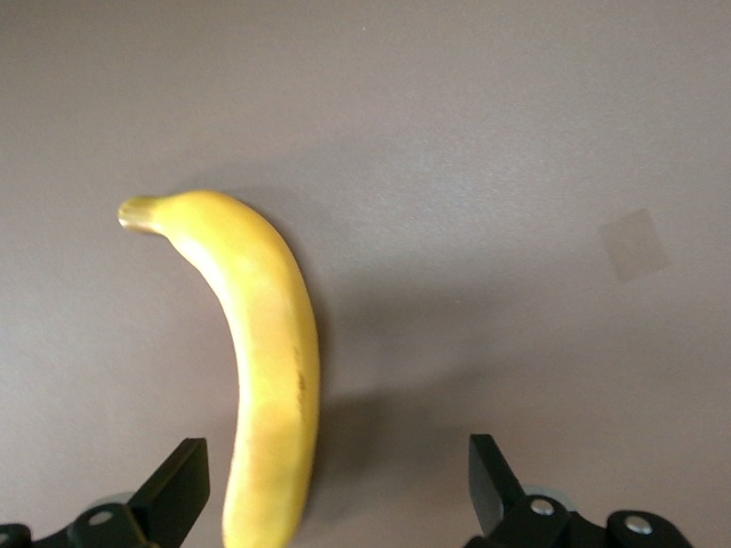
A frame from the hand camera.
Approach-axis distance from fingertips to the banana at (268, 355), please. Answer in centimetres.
4
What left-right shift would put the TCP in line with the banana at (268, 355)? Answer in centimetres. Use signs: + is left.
3
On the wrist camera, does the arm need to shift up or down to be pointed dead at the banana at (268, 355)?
up
